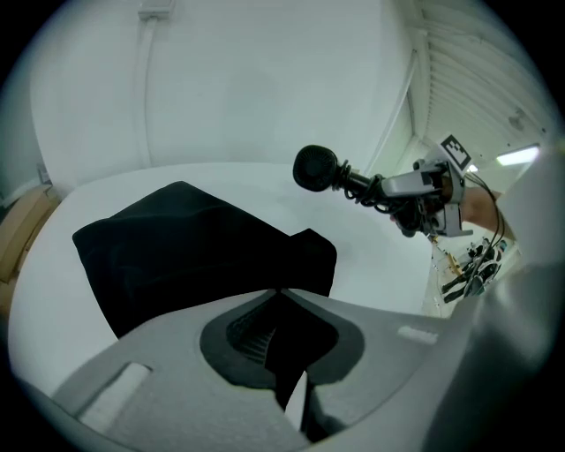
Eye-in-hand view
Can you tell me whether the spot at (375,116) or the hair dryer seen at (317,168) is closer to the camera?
the hair dryer seen at (317,168)

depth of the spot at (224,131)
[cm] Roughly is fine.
approx. 40 centimeters

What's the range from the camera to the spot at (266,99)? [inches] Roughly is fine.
approx. 16 inches

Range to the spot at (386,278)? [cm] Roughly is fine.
approx. 25 centimeters

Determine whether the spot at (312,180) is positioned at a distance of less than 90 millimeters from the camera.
nope

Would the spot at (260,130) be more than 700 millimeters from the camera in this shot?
nope

